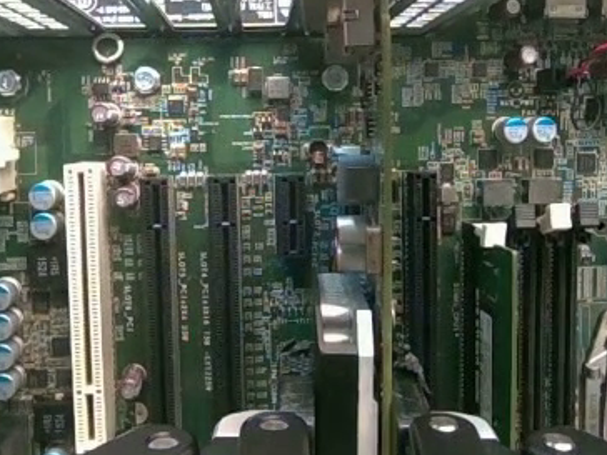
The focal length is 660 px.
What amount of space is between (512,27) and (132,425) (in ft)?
0.573

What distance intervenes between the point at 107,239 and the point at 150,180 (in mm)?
23

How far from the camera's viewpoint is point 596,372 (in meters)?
0.221

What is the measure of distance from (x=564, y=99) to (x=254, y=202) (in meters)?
0.106

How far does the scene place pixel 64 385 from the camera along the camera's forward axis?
21.1cm

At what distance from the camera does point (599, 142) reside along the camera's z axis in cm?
21.3

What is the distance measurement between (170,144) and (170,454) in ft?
0.405

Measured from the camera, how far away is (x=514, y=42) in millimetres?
205

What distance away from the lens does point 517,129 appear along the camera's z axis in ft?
0.669

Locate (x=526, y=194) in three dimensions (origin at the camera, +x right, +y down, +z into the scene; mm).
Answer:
(72, -11, 211)

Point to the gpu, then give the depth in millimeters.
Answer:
(346,374), 128 millimeters

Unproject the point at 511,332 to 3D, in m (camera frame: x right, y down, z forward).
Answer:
(0.060, 0.030, 0.192)

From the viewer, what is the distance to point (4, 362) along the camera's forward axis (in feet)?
0.664

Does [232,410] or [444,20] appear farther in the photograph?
[232,410]

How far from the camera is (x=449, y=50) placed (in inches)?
8.09

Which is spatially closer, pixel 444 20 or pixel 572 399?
pixel 444 20

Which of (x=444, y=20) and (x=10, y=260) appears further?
(x=10, y=260)

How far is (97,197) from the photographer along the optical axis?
19.4cm
